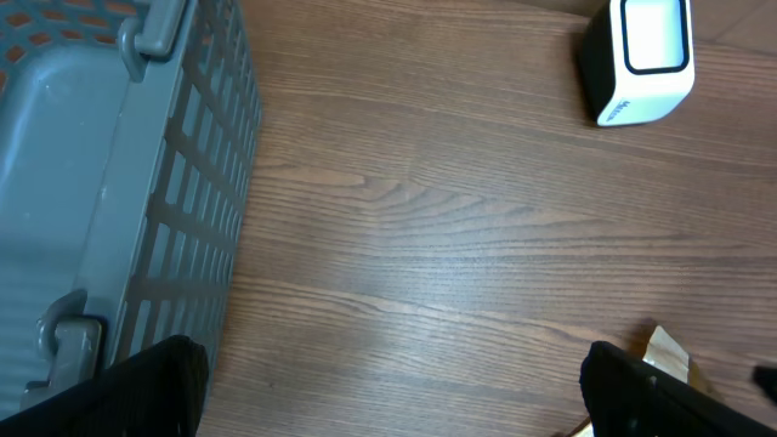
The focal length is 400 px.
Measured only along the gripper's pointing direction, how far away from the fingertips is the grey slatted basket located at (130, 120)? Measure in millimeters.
87
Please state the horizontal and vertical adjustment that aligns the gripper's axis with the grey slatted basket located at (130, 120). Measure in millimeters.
104 left, 39 up
